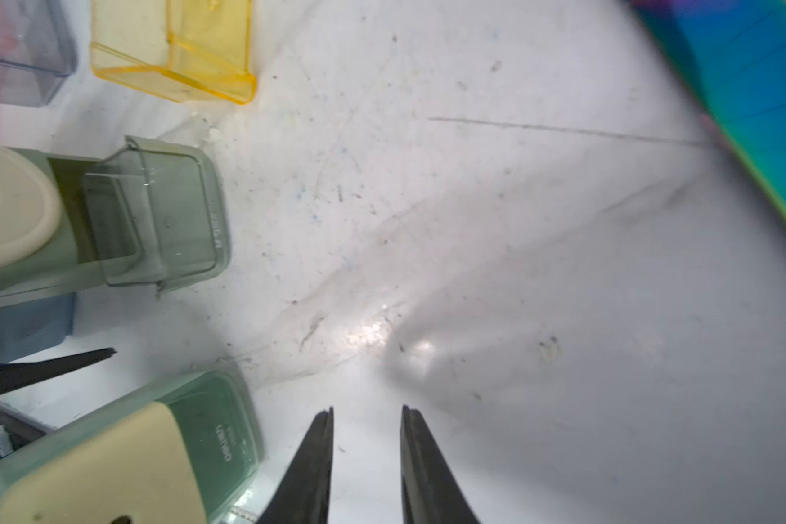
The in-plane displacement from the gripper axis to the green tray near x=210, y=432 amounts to 70 mm left and 37 mm down.
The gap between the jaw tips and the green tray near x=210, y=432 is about 82 mm.
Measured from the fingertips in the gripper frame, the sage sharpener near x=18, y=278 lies 151 mm left, 21 mm up and 48 mm forward.
